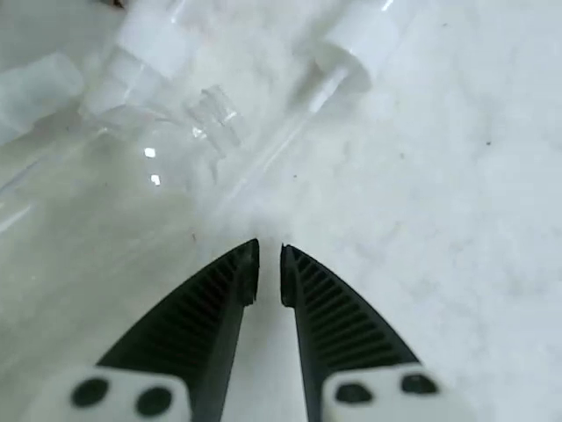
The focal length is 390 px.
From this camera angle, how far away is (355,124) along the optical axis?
0.491 feet

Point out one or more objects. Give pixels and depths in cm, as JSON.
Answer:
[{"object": "bottle", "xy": [115, 193], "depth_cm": 14.9}]

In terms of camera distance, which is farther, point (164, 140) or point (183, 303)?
point (164, 140)

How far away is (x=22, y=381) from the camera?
0.15 m

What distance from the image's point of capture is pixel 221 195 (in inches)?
5.88

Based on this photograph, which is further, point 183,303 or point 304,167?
point 304,167

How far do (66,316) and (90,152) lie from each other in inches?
2.44

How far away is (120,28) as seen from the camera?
13.7 cm

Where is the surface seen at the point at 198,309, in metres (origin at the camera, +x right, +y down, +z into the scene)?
(-0.023, 0.025, 0.101)

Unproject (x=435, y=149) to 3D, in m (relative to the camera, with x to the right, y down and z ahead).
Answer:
(0.054, -0.023, 0.147)

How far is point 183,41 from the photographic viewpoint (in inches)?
5.56

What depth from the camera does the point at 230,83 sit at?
153 mm

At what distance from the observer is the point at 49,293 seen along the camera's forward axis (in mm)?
147

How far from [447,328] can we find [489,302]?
0.69 inches

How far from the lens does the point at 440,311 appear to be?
14.2 cm

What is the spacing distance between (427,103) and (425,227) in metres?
0.05

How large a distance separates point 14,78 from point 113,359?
10.8cm
